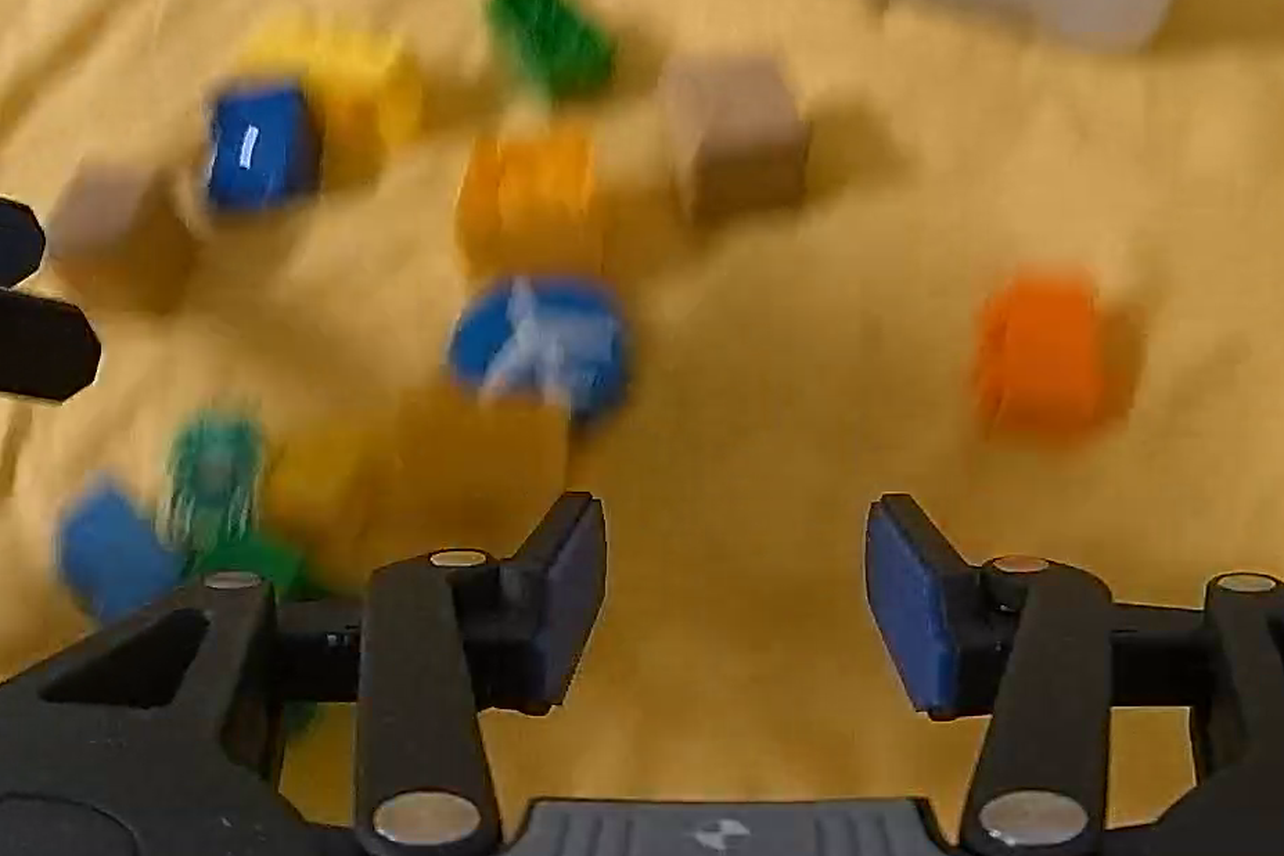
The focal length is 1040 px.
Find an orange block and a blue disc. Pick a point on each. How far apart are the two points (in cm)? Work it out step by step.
Orange block: pixel (1042, 353), depth: about 20.8 cm
Blue disc: pixel (543, 344), depth: about 22.0 cm
Difference in the image plane: about 10.5 cm
Depth difference = 22.0 - 20.8 = 1.2 cm
Total distance = sqrt(difference in the image plane^2 + depth difference^2) = sqrt(10.5^2 + 1.2^2) = 10.6 cm
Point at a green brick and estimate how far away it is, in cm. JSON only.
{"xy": [550, 32], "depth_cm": 26.8}
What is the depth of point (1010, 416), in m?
0.21
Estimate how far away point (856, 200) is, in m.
0.25
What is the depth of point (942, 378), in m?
0.22
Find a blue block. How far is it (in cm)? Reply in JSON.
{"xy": [259, 146], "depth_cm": 24.8}
